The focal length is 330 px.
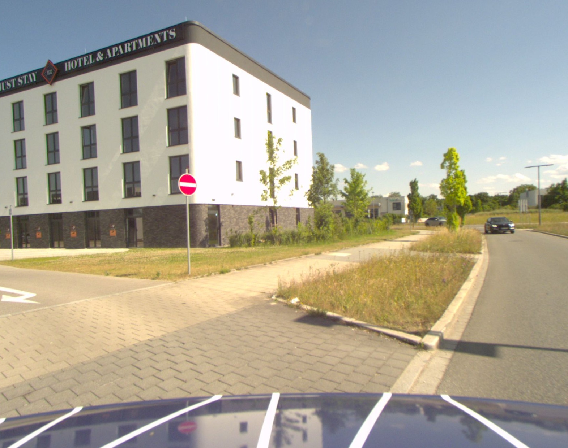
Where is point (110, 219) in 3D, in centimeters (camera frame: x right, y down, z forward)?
(-1272, -30, 2364)

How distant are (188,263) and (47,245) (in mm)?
20637

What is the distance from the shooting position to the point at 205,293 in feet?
24.0

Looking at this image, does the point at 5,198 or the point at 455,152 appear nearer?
the point at 455,152

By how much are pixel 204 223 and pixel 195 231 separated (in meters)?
0.76

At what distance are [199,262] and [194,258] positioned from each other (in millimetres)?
1688

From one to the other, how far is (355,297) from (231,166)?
61.2 ft

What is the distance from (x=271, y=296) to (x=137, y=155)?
19.3 metres

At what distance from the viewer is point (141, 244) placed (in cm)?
2334

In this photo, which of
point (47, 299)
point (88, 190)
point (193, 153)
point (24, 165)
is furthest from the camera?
point (24, 165)

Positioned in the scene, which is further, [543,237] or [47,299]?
[543,237]

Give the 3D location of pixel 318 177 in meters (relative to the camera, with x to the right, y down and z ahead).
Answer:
(2.47, -3.44, 24.67)

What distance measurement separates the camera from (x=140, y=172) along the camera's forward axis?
882 inches

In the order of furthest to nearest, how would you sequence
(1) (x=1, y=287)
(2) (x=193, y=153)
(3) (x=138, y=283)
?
(2) (x=193, y=153) → (1) (x=1, y=287) → (3) (x=138, y=283)

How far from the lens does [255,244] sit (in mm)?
18854

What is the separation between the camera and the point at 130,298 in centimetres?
696

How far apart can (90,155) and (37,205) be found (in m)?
7.13

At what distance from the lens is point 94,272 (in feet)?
38.6

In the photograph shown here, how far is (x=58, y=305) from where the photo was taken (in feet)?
21.5

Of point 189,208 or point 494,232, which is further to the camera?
point 494,232

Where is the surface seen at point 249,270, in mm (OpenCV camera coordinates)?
(-1095, 1446, 10174)

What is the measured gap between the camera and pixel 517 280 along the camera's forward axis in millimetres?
8872

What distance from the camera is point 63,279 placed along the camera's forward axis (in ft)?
34.4
